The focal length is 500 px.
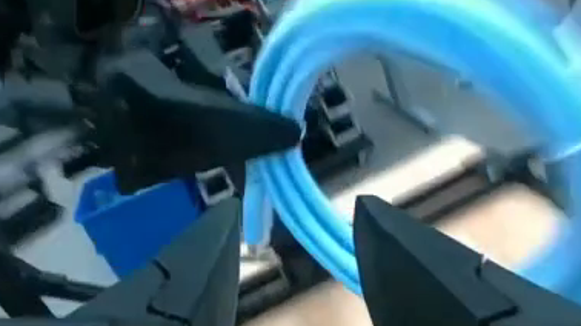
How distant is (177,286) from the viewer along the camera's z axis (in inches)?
2.55

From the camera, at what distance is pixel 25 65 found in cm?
23.8

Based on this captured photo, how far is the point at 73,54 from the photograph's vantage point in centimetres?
22.8

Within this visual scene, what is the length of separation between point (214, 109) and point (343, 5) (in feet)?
0.225

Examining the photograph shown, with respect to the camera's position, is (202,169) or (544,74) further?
(202,169)

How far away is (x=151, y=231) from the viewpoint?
240.0cm

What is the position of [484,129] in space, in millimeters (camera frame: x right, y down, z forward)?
(950, -167, 2535)

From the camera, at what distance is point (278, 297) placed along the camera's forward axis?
2.530ft

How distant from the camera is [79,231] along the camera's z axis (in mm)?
3086

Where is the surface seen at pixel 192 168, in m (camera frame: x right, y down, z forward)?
(-0.043, 0.002, 0.216)

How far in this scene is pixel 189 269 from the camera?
70mm

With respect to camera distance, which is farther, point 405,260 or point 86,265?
point 86,265

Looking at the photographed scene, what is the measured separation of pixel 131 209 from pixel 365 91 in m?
1.740

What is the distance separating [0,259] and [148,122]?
522 millimetres

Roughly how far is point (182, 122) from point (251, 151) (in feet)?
0.104

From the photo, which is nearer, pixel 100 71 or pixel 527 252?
pixel 100 71

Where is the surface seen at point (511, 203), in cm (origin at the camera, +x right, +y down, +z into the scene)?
(32.9, 6.0, 78.3)

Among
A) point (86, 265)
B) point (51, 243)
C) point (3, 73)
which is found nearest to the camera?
point (3, 73)

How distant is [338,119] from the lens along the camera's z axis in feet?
8.515

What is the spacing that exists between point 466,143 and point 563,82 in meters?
0.824

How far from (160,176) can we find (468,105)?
2789mm

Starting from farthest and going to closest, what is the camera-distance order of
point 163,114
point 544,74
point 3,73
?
1. point 3,73
2. point 163,114
3. point 544,74

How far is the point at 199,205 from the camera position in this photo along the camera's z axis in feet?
7.973
